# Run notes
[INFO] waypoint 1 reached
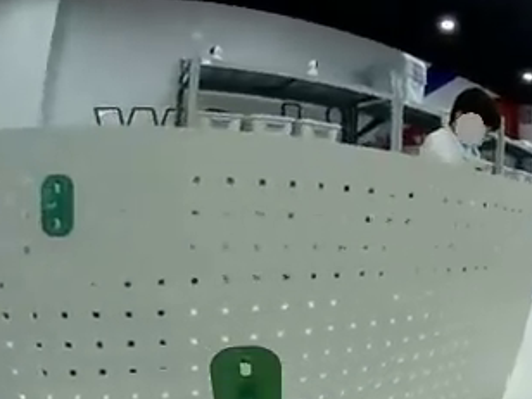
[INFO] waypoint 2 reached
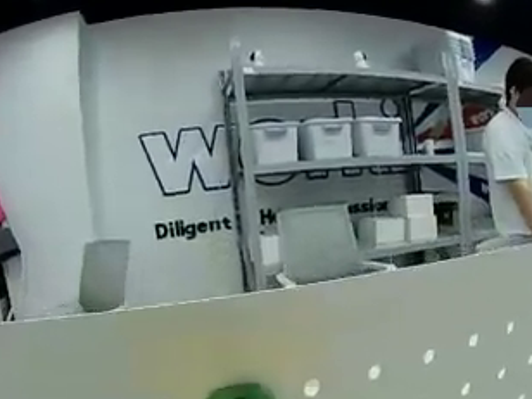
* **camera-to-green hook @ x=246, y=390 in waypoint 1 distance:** 11 cm
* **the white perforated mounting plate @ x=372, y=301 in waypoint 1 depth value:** 33 cm
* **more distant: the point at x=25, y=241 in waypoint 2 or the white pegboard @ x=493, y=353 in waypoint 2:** the point at x=25, y=241 in waypoint 2
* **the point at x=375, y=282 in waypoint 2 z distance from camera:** 12 cm
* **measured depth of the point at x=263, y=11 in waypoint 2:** 261 cm
